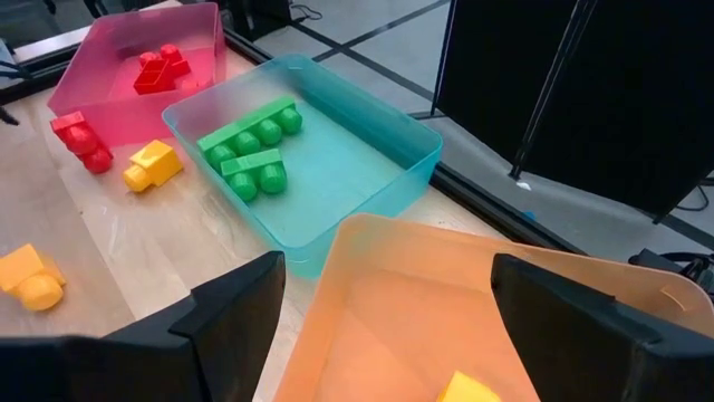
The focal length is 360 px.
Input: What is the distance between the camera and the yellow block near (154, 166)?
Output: 39.5 centimetres, roughly.
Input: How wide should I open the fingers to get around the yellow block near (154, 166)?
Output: Around 5.9 centimetres across.
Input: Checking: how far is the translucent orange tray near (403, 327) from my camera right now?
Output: The depth is 29.6 centimetres.
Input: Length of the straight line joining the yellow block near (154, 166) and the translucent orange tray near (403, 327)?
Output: 31.4 centimetres
